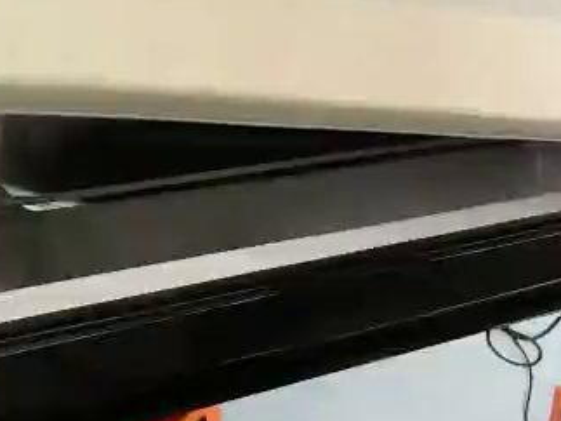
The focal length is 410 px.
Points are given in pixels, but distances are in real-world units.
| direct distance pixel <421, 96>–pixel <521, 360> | 107.9cm |
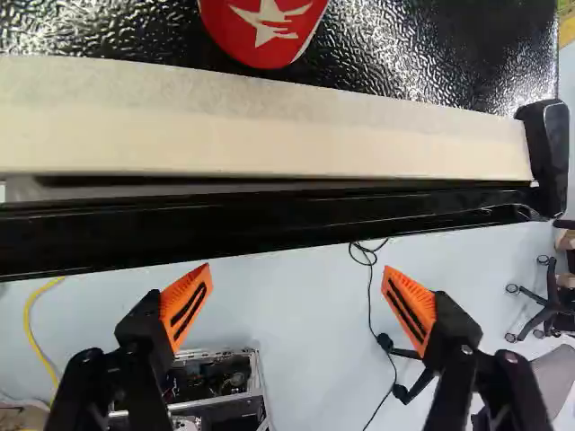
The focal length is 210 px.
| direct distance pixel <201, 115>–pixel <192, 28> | 5.0cm |
